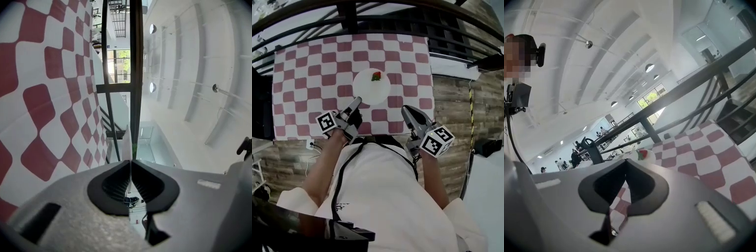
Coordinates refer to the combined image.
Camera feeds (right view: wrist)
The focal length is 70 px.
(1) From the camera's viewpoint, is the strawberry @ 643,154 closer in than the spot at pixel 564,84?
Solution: Yes.
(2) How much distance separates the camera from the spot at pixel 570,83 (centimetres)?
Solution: Maybe 274.3 centimetres.
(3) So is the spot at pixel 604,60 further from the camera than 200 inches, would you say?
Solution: No.
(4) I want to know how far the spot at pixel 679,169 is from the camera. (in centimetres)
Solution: The spot at pixel 679,169 sits about 29.6 centimetres away.
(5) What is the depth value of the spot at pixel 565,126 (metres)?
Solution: 3.754 metres, roughly.
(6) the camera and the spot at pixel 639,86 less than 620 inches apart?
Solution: Yes.
